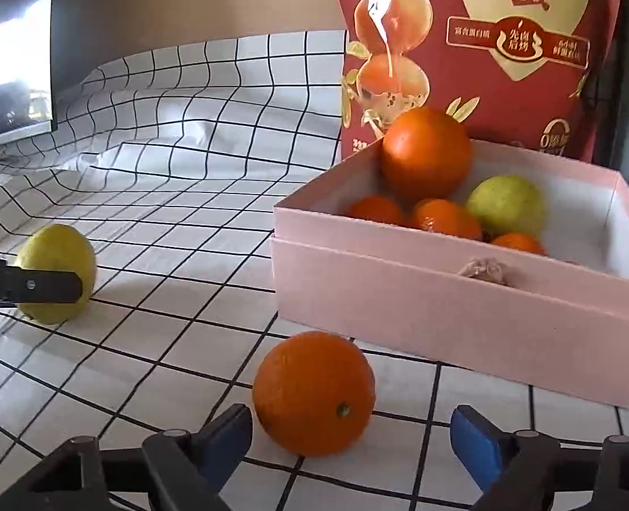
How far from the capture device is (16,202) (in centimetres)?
44.3

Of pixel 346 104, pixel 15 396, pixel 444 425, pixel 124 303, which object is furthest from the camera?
pixel 346 104

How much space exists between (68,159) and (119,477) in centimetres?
63.1

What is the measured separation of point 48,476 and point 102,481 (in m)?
0.014

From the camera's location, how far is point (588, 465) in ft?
0.225

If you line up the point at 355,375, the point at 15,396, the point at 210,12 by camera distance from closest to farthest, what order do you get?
the point at 355,375 < the point at 15,396 < the point at 210,12

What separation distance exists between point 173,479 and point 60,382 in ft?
0.584

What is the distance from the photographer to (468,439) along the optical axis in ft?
0.351

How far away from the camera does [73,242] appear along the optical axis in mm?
238

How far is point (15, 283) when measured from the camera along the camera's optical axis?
18.3 centimetres

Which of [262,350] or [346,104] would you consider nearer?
[262,350]

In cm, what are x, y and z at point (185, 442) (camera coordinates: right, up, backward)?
(-3.2, -4.4, -9.2)

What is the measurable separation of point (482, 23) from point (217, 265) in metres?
0.284

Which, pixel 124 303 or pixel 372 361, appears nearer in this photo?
pixel 372 361

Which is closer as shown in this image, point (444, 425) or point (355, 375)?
point (355, 375)

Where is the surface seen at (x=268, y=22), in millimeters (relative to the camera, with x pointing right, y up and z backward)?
(-60, 289, -466)

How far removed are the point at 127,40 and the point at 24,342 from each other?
491 mm

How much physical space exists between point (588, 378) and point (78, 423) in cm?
24.9

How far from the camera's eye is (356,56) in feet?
1.269

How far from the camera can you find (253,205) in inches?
15.56

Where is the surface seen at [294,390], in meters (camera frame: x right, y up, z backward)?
(-0.006, -0.039, -0.119)

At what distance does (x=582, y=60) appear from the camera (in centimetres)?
26.2

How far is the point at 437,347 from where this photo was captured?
196mm
